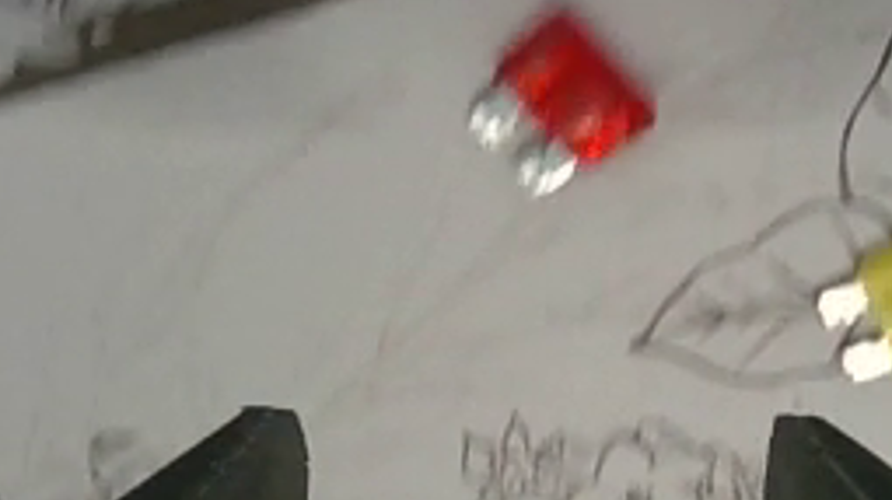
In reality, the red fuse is 2 centimetres wide.
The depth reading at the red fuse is 17 centimetres.
